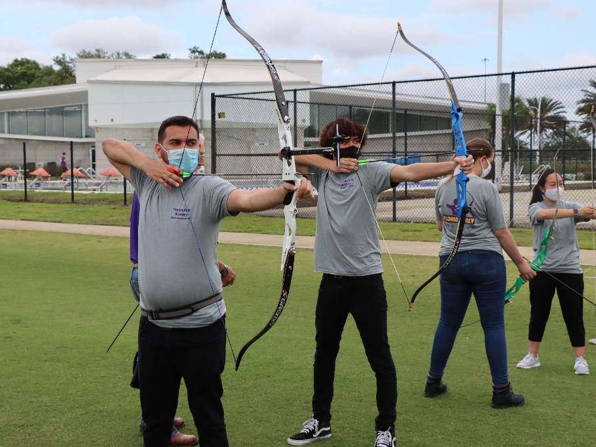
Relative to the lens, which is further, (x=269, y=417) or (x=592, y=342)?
(x=592, y=342)

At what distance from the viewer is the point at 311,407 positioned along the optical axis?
17.3 ft

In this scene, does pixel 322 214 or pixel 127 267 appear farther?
pixel 127 267

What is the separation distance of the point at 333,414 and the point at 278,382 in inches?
31.1

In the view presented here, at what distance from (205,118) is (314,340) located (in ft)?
92.8

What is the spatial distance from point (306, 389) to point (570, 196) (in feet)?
41.9

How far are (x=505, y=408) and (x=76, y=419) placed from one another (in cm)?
293

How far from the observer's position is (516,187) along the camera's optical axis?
17.4 metres

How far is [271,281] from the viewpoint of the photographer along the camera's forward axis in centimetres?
1089

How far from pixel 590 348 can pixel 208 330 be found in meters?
4.72

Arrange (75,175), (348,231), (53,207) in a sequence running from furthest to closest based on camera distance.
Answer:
(75,175) > (53,207) > (348,231)

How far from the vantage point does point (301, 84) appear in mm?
34445

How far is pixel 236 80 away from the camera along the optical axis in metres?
37.1

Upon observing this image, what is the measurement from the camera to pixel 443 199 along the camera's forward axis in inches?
214

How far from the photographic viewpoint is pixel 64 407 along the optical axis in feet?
17.2

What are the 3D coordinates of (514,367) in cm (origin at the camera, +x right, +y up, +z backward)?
(181, -121, -631)

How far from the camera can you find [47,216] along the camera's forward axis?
22.3 metres

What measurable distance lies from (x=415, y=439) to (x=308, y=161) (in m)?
1.84

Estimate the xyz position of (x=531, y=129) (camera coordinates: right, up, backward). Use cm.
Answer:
(532, 215, -1719)

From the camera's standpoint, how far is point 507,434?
15.5ft

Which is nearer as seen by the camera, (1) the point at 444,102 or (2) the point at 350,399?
(2) the point at 350,399

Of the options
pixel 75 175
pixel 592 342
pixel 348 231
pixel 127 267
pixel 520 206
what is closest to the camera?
pixel 348 231

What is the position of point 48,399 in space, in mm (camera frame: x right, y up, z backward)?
(-1804, -1275, -5404)
